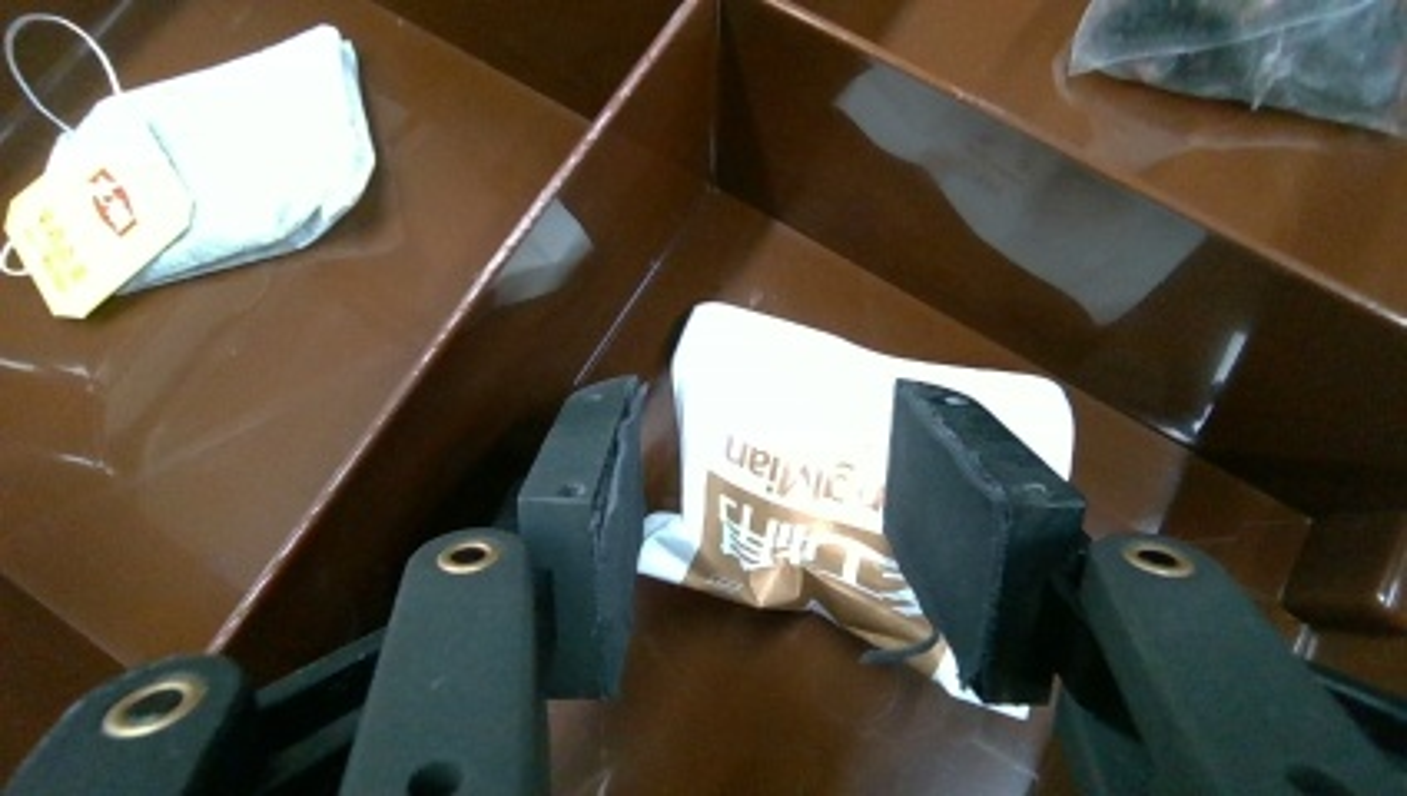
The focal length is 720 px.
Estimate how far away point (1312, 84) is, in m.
0.127
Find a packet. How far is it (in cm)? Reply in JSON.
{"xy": [774, 542], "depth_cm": 10.6}
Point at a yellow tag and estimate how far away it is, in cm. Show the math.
Location: (101, 213)
Endpoints: (31, 270), (164, 160)
Span in the image = √((164 − 31)² + (270 − 160)²) = 173 px
Physical span ≈ 3.0 cm
Distance = focal length × physical span ÷ span in the image = 720 × 3.0 ÷ 173 = 12.5 cm
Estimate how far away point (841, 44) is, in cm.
8.6
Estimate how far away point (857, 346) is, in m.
0.122
